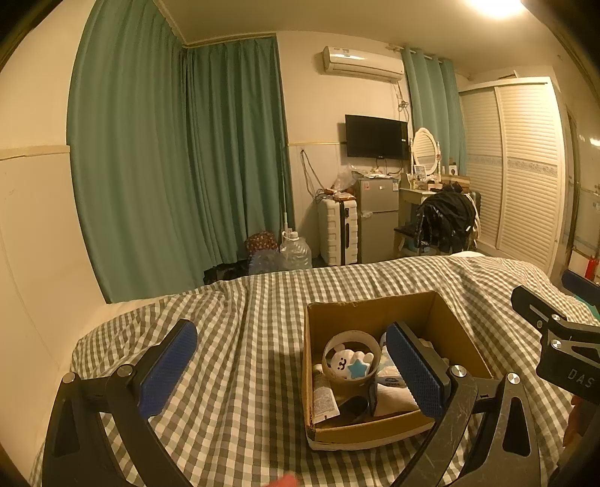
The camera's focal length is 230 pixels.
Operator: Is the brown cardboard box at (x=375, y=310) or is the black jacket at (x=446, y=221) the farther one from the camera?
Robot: the black jacket
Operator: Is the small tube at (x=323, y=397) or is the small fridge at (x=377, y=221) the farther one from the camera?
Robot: the small fridge
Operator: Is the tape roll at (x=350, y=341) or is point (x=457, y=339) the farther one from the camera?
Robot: the tape roll at (x=350, y=341)
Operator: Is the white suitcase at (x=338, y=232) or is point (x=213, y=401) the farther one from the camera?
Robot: the white suitcase at (x=338, y=232)
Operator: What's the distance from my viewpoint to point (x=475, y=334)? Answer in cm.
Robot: 30.5 centimeters
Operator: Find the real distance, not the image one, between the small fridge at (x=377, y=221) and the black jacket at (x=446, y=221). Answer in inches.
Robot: 31.1 inches
